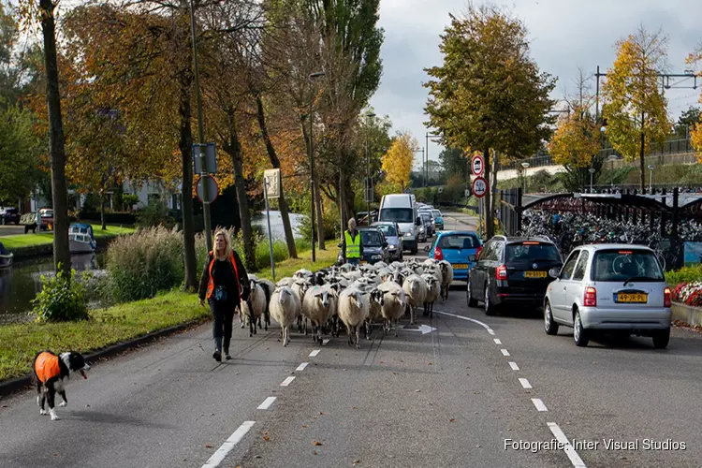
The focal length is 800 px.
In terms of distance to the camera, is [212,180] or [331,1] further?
[331,1]

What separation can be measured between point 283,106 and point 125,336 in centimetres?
2580

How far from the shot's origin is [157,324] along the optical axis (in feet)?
52.4

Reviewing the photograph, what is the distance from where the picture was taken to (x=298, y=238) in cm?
5441

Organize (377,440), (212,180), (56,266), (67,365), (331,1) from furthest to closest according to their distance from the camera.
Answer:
(331,1)
(212,180)
(56,266)
(67,365)
(377,440)

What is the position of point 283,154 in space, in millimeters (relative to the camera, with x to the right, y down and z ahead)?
(-3625, -4225, 42812)

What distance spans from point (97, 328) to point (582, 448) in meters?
10.3

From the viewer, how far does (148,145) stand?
2272 centimetres

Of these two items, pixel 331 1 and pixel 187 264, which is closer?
pixel 187 264

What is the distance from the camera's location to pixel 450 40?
111ft

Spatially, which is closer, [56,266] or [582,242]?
[56,266]

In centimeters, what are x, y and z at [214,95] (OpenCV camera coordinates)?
(-401, -407, 2362)

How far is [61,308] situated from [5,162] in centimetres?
4511

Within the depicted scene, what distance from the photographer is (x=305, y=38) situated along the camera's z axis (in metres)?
38.2

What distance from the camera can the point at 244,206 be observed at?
29.6 m

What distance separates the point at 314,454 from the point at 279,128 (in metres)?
34.0

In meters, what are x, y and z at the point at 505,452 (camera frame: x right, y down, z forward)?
(1.35, 1.91, 7.00)

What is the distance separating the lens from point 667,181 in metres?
60.1

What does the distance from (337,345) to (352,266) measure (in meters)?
6.66

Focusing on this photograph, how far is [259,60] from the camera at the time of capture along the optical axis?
24.2m

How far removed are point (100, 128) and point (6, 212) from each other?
61.0m

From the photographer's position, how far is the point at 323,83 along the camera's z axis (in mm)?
41844

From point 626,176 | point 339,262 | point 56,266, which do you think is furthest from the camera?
point 626,176
